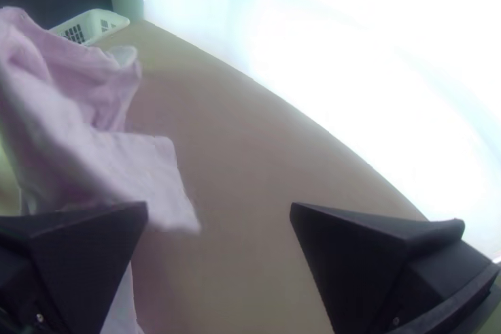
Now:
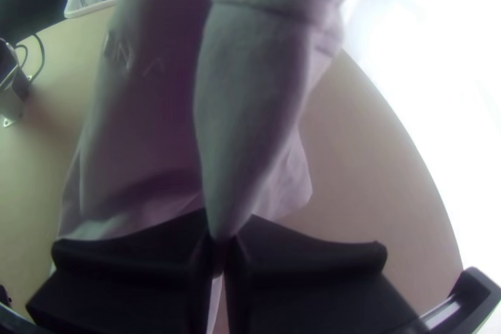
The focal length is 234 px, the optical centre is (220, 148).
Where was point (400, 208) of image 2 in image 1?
[285, 165]
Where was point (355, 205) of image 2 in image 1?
[232, 176]
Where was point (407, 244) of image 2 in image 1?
[305, 192]
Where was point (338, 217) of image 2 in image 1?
[217, 191]
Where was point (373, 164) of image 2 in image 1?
[245, 139]
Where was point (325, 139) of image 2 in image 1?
[193, 135]
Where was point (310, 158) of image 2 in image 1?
[182, 154]
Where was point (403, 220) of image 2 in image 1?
[292, 174]
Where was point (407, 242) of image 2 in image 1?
[305, 191]
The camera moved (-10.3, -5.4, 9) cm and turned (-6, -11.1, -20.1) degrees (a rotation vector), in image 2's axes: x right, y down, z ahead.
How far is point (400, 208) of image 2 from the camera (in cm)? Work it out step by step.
Same point in image 1: (285, 165)
Lens distortion: too large to triangulate
Depth ≈ 27.1 cm
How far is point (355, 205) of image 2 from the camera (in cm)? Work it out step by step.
Same point in image 1: (232, 176)
Lens distortion: too large to triangulate
Depth ≈ 27.1 cm
